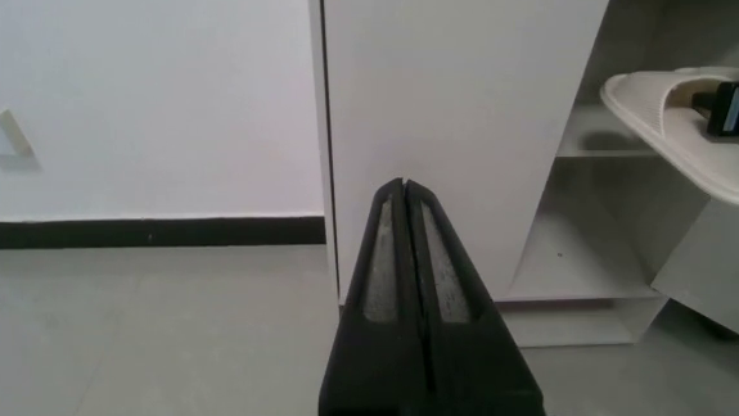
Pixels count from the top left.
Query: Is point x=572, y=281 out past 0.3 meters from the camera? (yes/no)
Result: Yes
